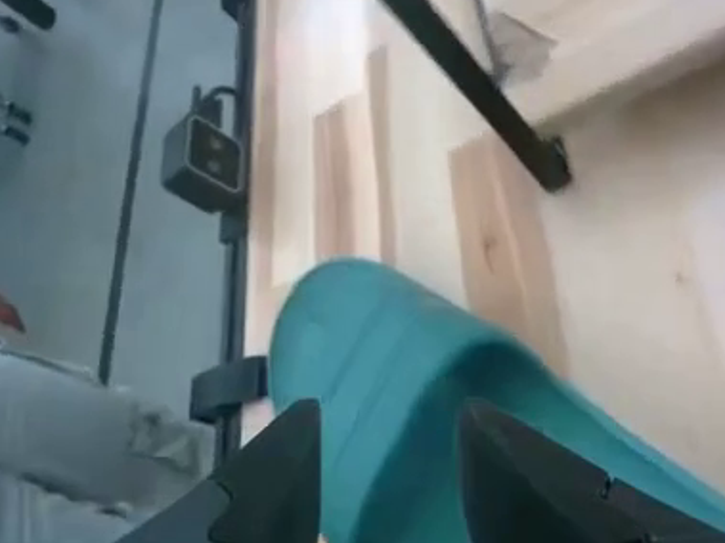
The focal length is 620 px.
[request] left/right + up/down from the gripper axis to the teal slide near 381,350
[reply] Right: 0.3 in, down: 1.5 in.
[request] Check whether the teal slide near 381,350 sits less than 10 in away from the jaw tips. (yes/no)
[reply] Yes.
